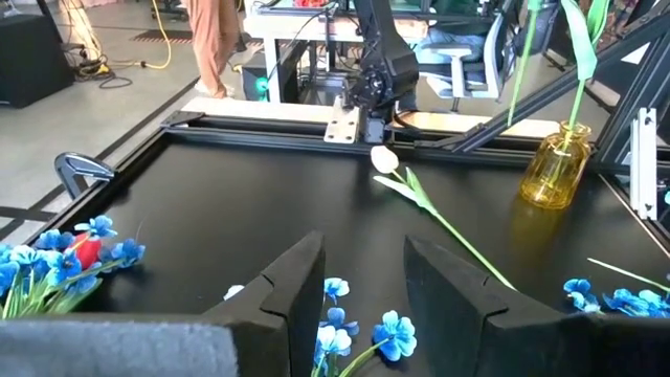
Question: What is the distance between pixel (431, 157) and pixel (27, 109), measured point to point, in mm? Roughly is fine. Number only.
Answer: 3440

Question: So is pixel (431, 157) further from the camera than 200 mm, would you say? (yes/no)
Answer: Yes

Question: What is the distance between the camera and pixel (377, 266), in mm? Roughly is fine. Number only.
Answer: 379

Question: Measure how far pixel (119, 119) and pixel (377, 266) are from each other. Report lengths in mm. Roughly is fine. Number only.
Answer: 2848

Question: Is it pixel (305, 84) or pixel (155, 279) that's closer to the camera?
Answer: pixel (155, 279)

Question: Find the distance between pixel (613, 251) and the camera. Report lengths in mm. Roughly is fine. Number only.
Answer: 397

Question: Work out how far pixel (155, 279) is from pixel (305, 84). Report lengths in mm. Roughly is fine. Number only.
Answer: 2228

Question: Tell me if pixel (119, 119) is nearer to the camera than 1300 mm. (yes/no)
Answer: No

